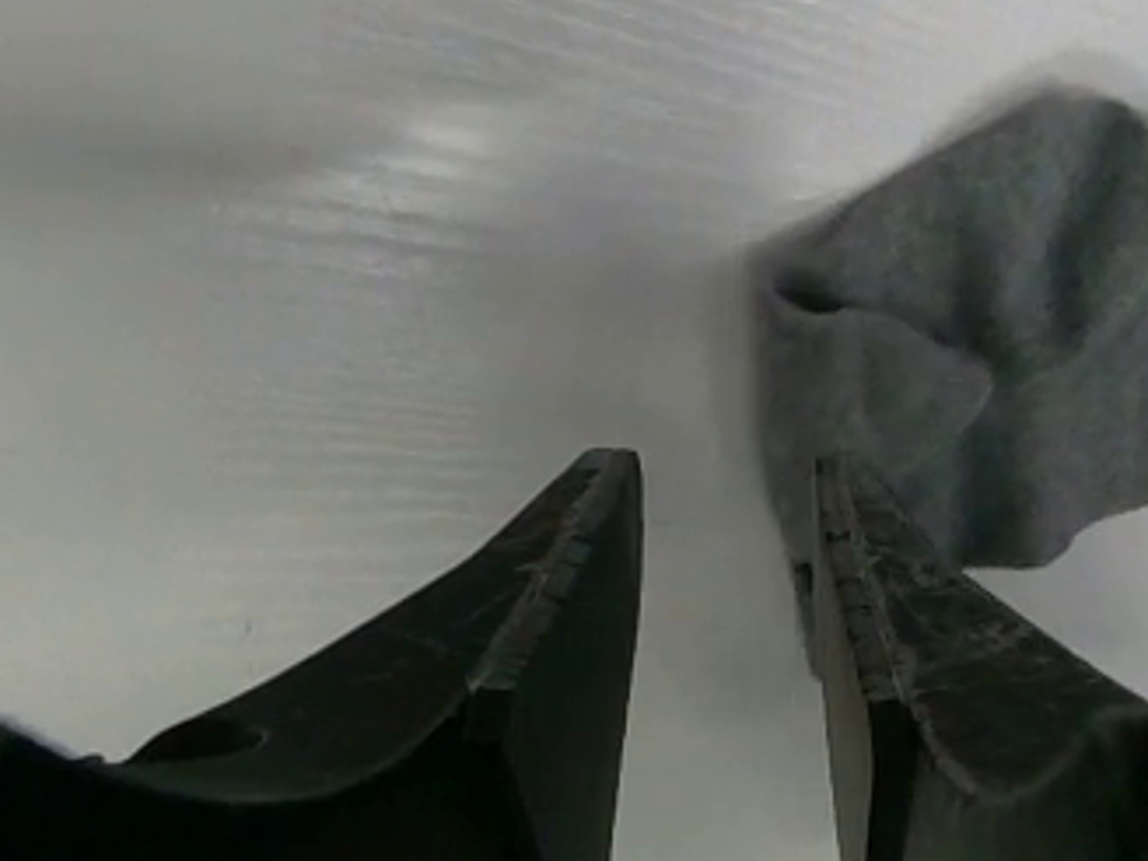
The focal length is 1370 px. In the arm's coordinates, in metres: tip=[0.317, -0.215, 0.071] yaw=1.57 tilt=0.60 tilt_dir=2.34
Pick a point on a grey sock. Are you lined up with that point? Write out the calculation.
Grey sock: pixel (1097, 309)
Spot straight below the gripper: (552, 268)
Offset right in the picture ≈ 0.092 m
Offset up in the picture ≈ -0.024 m
Picture right, in the arm's axes = (cos(yaw), sin(yaw)) = (cos(1.57), sin(1.57)) = (0.001, 1.000)
Picture up, in the arm's axes = (-sin(yaw), cos(yaw)) = (-1.000, 0.001)
Move = offset right × picture right + offset up × picture up = 0.092 × (0.001, 1.000) + (-0.024) × (-1.000, 0.001) = (0.024, 0.092) m
Goal = tip + move = (0.317, -0.215) + (0.024, 0.092) = (0.341, -0.123) m
Length of the move = √(0.024² + 0.092²) = 0.095 m
Lined up (within 0.02 m)? 0.095 ≥ 0.02, so no
